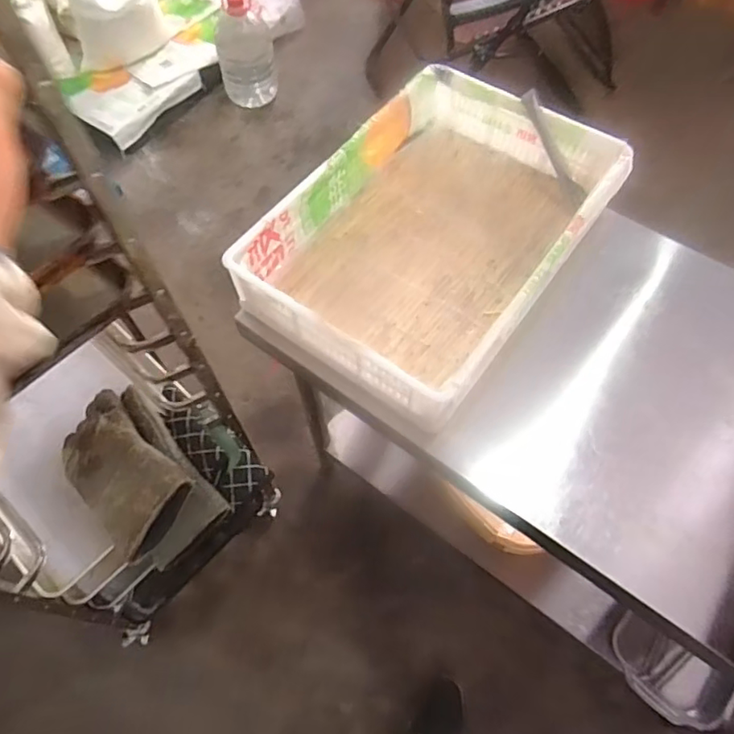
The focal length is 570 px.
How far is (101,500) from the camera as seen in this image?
975 mm

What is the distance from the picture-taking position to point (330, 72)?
8.683 feet

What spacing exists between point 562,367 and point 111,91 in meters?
2.178

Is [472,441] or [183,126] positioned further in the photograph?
[183,126]

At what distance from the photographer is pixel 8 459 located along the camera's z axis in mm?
1102

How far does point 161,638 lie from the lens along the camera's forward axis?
1.554m

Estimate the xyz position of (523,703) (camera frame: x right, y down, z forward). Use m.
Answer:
(0.394, 0.847, 1.431)

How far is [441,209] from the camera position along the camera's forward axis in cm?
106.4

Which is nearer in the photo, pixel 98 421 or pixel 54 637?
pixel 98 421

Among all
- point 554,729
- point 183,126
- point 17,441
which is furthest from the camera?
point 183,126

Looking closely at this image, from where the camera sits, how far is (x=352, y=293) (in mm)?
967

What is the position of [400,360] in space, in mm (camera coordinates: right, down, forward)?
(52, -9, 894)

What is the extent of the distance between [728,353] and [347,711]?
1.200 m

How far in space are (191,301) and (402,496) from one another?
3.427 ft

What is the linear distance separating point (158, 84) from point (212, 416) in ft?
6.271

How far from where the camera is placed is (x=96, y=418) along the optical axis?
1055 millimetres

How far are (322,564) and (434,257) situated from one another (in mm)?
956

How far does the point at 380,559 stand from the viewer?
1589 millimetres

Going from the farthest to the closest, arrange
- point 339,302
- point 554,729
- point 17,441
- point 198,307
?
point 198,307, point 554,729, point 17,441, point 339,302

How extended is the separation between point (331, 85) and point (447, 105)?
1.684 meters

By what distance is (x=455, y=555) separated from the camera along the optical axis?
60.77 inches

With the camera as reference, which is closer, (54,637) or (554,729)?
(554,729)

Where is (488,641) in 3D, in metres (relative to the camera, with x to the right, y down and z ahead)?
(0.318, 0.719, 1.493)
